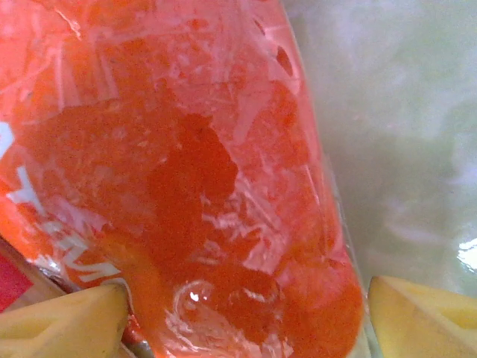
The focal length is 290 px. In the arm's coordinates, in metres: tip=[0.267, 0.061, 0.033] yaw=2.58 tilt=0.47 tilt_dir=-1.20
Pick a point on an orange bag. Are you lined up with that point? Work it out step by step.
Orange bag: pixel (194, 165)
Spot straight below the gripper: (246, 293)
Error right in the picture: about -0.004 m
Error up in the picture: about 0.044 m
Picture right, in the arm's axes = (cos(yaw), sin(yaw)) = (cos(2.58), sin(2.58)) = (-0.846, 0.533)
Picture up, in the arm's axes = (-sin(yaw), cos(yaw)) = (-0.533, -0.846)
Move = error right * picture right + error up * picture up = -0.004 * (-0.846, 0.533) + 0.044 * (-0.533, -0.846) = (-0.020, -0.039) m
Goal = tip + move = (0.267, 0.061) + (-0.020, -0.039) = (0.247, 0.022) m
Length of the move = sqrt((-0.020)^2 + (-0.039)^2) = 0.044 m
Lined up (within 0.02 m)? 0.044 >= 0.02, so no
